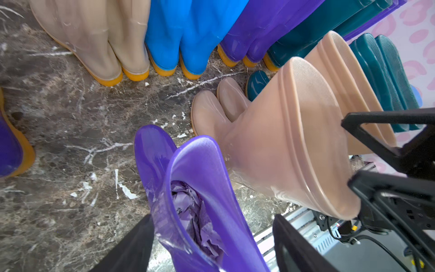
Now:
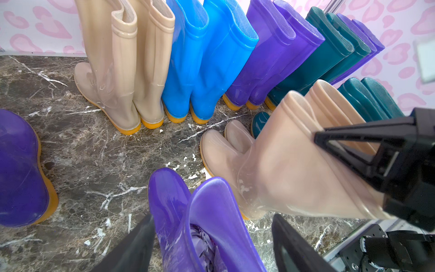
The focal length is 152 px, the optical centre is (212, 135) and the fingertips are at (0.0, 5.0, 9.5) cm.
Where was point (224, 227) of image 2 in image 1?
[210, 186]
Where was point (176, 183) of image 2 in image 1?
[164, 142]
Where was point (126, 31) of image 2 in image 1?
out of view
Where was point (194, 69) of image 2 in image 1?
[183, 6]
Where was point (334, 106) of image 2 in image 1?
[342, 64]
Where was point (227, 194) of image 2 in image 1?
[215, 155]
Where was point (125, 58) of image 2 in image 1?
out of view
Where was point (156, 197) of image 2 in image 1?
[143, 154]
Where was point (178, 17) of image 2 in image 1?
out of view
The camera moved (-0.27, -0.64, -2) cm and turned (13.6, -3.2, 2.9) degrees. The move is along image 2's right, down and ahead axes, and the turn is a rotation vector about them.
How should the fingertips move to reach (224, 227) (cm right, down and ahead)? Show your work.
In image 1: (210, 186)
Lens distortion: small
Without the rotation = (210, 186) rotated by (-13.6, 3.2, -2.9) degrees = (223, 230)
Shift in y = 230 - 227 = 3 px, too small to triangulate
Depth by eye ≈ 14.0 cm
Right of the camera ≈ 1.1 cm
Down from the camera ≈ 7.9 cm
Offset = (right, down, depth) - fingertips = (1.1, 7.9, 14.0) - (0.0, 5.0, 9.5) = (1.1, 2.9, 4.5) cm
Is that point where the fingertips would close? no
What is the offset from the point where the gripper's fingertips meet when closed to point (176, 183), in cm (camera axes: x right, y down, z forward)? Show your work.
In image 1: (164, 142)
Lens distortion: small
Without the rotation = (164, 142) rotated by (-13.6, 3.2, -2.9) degrees = (173, 181)
Shift in x = 173 - 176 = -3 px, too small to triangulate
Depth by eye ≈ 33.2 cm
Right of the camera ≈ -7.9 cm
Down from the camera ≈ 9.8 cm
Offset = (right, down, depth) - fingertips = (-7.9, 9.8, 33.2) - (0.0, 5.0, 9.5) = (-7.9, 4.8, 23.7) cm
Is that point where the fingertips would close? no
